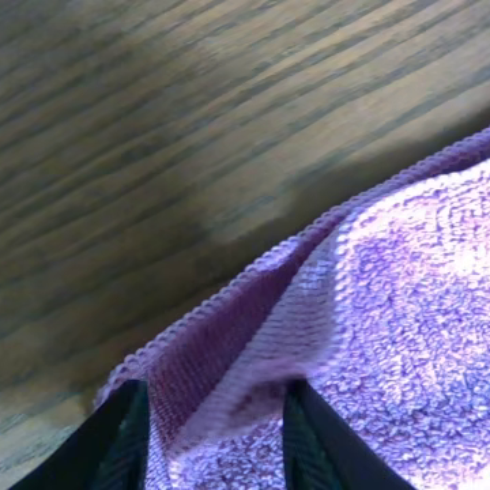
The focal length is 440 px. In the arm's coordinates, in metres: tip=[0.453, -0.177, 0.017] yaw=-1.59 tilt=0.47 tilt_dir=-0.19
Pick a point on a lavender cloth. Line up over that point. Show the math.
Lavender cloth: at (448, 301)
Where the gripper would land: (201, 378)
Error right in the picture ≈ 0.065 m
Error up in the picture ≈ 0.019 m
Picture right, in the arm's axes = (cos(yaw), sin(yaw)) = (cos(-1.59), sin(-1.59)) = (-0.019, -1.000)
Picture up, in the arm's axes = (-sin(yaw), cos(yaw)) = (1.000, -0.019)
Move = error right × picture right + error up × picture up = 0.065 × (-0.019, -1.000) + 0.019 × (1.000, -0.019) = (0.018, -0.065) m
New position = tip + move = (0.453, -0.177) + (0.018, -0.065) = (0.471, -0.242) m
Length of the move = √(0.018² + (-0.065)²) = 0.067 m
Already lined up (within 0.02 m)? 0.067 ≥ 0.02, so no
